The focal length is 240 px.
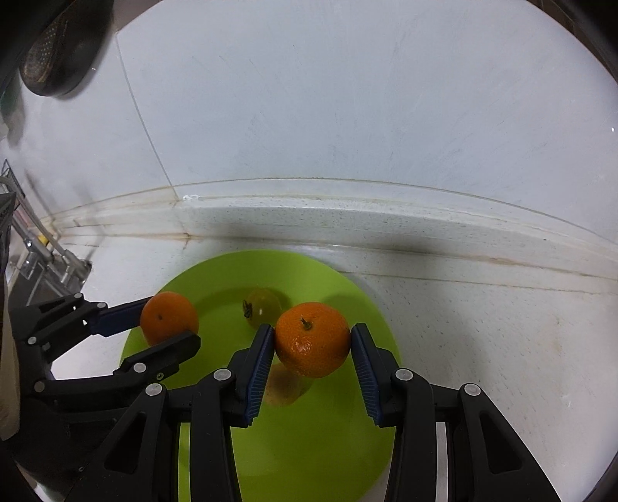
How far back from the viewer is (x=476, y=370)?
137 millimetres

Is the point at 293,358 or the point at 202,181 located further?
the point at 202,181

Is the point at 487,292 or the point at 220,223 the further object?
the point at 220,223

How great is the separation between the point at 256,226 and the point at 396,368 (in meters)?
0.178

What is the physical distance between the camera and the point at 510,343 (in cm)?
14.2

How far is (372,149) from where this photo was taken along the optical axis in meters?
0.153

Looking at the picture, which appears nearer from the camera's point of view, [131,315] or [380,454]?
[380,454]

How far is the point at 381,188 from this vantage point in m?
0.177

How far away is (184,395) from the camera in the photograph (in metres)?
0.067

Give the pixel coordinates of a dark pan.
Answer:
(58, 50)

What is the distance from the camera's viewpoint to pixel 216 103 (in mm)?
135

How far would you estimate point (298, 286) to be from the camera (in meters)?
0.178

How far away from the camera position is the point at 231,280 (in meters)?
0.188

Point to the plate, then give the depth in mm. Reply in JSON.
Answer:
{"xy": [309, 443], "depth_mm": 118}

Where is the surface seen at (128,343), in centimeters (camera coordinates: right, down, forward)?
(-15.8, 6.7, 15.1)

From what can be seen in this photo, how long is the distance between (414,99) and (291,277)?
156mm

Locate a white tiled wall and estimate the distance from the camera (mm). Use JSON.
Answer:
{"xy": [347, 115], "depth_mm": 135}

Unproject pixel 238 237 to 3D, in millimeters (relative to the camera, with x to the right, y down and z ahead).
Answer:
(-75, -29, 233)

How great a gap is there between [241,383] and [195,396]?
0.018m

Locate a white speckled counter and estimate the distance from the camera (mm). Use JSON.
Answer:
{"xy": [482, 328], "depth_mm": 155}

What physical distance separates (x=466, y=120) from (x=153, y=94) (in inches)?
9.40
